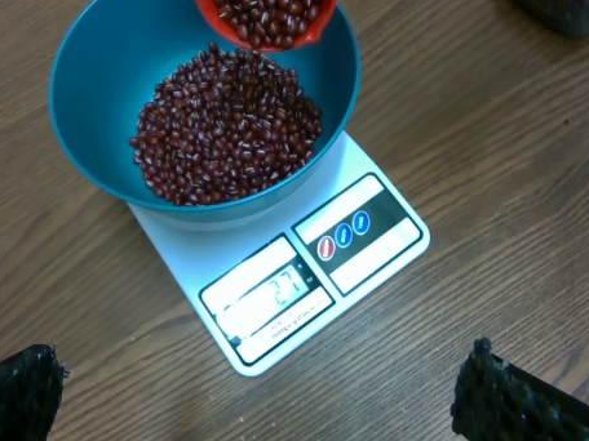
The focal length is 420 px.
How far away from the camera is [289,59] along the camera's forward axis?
0.937 feet

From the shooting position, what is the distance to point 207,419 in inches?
10.01

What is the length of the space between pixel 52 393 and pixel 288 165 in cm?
18.6

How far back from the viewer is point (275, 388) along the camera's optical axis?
10.25 inches

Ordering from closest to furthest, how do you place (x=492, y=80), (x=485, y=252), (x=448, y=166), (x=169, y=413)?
1. (x=169, y=413)
2. (x=485, y=252)
3. (x=448, y=166)
4. (x=492, y=80)

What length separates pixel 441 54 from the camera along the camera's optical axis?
0.344 meters

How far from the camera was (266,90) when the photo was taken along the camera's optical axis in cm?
27.4

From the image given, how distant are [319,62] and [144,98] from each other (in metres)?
0.121

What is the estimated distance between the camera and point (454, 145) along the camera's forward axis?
0.316m

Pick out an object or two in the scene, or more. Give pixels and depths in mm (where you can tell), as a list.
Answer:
- blue bowl [96,105]: 249 mm
- clear tub [580,8]
- orange-red scoop [264,14]: 182 mm
- white scale [301,279]: 266 mm

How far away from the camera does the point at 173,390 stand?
26.0 centimetres

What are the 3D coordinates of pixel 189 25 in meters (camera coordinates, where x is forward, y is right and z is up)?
(0.280, -0.072, 0.133)

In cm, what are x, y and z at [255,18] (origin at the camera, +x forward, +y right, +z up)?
(18.4, -1.8, 8.9)

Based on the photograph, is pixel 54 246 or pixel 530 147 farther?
pixel 530 147

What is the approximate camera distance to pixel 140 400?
0.258 metres

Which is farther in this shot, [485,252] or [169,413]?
[485,252]

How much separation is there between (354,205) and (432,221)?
2.32 inches

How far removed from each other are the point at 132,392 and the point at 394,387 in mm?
164
